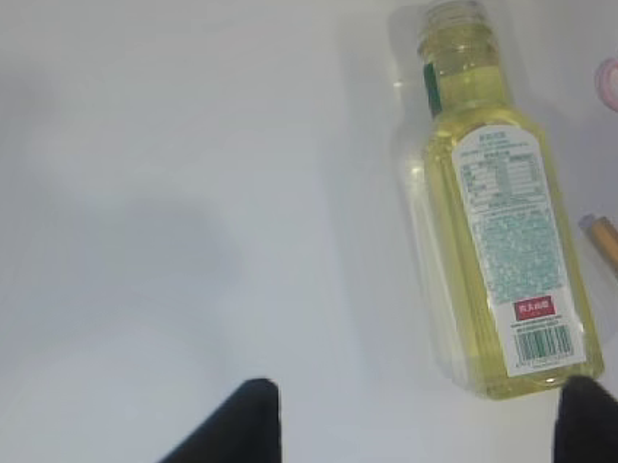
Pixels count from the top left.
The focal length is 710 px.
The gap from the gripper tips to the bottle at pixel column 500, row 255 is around nine inches.
